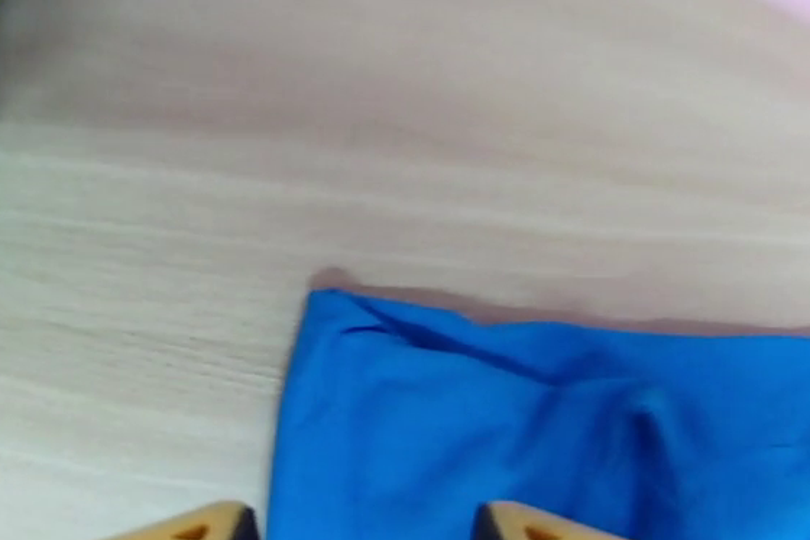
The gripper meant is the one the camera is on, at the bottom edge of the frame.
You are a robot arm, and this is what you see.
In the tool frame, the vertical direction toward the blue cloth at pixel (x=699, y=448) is down.
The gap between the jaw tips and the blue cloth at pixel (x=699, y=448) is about 27.1 cm.
